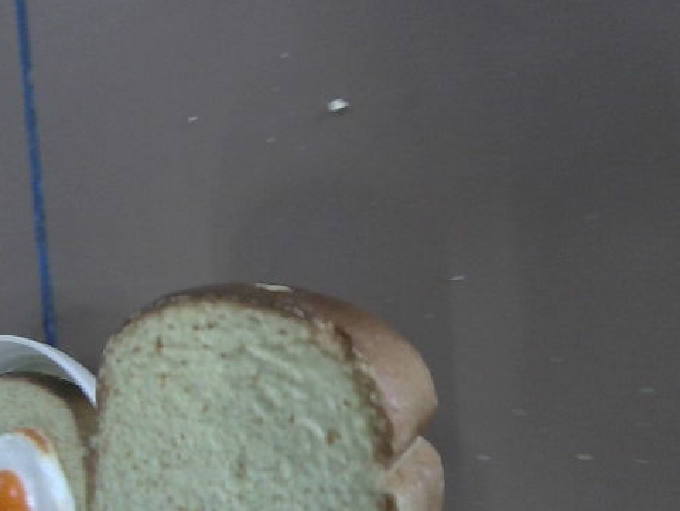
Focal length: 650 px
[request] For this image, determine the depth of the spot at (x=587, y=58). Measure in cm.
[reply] 22.2 cm.
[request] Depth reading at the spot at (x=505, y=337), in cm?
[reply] 24.3 cm.
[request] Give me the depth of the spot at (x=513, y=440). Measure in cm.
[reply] 24.3 cm.
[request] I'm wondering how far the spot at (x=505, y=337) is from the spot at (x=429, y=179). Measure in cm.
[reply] 6.6 cm.
